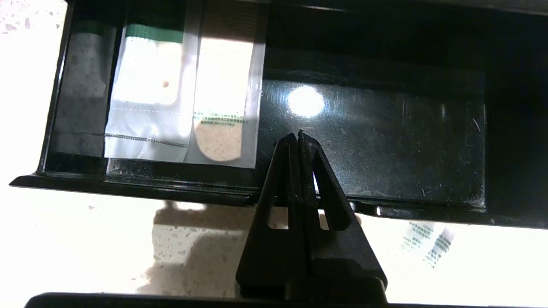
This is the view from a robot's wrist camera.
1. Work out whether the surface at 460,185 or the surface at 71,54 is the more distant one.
the surface at 460,185
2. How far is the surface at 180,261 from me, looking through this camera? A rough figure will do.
15 centimetres
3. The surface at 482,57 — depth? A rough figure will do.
14 centimetres
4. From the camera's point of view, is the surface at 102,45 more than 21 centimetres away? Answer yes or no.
no
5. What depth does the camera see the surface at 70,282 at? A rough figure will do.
14 centimetres
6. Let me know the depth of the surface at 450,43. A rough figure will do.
14 centimetres
